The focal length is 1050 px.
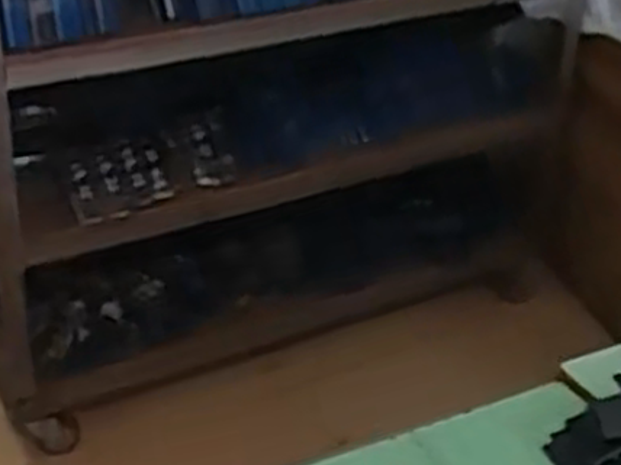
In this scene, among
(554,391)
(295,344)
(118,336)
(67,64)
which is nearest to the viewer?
(554,391)

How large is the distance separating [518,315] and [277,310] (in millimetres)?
513

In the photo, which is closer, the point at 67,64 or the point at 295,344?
the point at 67,64

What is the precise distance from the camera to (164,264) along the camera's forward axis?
6.185ft

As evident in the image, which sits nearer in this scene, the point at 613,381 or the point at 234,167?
the point at 613,381

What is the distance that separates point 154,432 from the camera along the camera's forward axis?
189.6cm

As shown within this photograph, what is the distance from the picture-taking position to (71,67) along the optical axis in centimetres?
144.7

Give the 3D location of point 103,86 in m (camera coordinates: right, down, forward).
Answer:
(-0.330, -0.234, 1.660)

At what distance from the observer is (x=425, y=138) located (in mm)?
1824

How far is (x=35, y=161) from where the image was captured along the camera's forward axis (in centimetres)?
174.1

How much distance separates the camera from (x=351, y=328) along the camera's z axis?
207.5cm

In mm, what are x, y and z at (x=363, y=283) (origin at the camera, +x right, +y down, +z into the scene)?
(102, 98, 2050)

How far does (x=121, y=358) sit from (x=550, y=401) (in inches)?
42.60

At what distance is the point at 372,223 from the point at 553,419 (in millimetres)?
1221

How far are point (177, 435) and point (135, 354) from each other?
202 mm

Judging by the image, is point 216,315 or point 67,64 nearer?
point 67,64

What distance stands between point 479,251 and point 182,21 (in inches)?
32.75

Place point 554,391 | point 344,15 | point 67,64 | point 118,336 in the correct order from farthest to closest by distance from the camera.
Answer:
point 118,336 > point 344,15 > point 67,64 > point 554,391

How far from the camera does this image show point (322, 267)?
6.594ft

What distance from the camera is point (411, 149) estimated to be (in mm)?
1836

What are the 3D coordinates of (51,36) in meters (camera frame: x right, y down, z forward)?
(-0.342, -0.259, 1.370)

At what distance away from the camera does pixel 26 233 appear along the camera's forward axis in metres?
1.642

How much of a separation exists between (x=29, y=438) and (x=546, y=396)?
1171 millimetres
